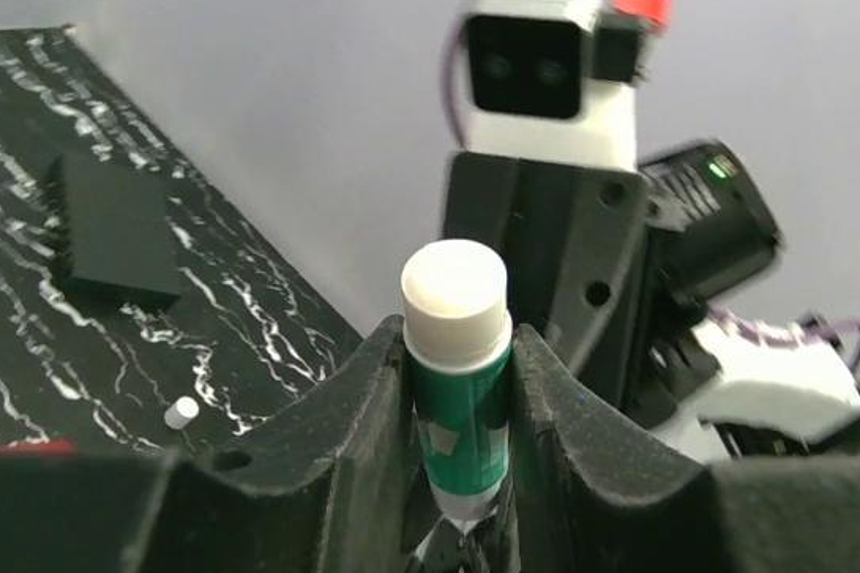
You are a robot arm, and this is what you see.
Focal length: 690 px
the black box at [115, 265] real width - 0.11 m
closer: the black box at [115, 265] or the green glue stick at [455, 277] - the green glue stick
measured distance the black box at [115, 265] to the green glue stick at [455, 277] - 0.60 m
